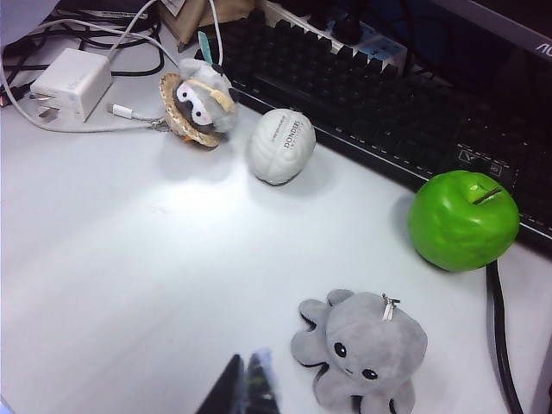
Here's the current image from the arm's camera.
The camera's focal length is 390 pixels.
Prompt: From the camera's point of view, is the surface at 398,82 or the surface at 204,385 farther away?
Response: the surface at 398,82

Prompt: What distance separates the surface at 239,138 from the camera?
Response: 0.398m

Prompt: distance camera the surface at 346,222
Response: 0.353m

Prompt: camera to the surface at 335,82 distance pls
Response: 0.429m

